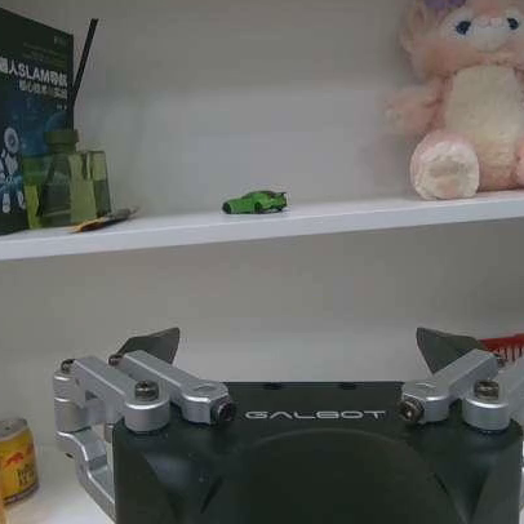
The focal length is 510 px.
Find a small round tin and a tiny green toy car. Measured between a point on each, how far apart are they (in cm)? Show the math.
Small round tin: at (17, 461), depth ≈ 63.2 cm
Tiny green toy car: at (254, 201), depth ≈ 56.4 cm
Offset across the image ≈ 44.1 cm
Depth offset = 63.2 − 56.4 = 6.8 cm
Distance = √(offset across the image² + depth offset²) = √(44.1² + 6.8²) = 44.6 cm
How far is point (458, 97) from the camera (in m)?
0.61
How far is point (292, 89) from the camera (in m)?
0.72
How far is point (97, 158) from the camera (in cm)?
61.4
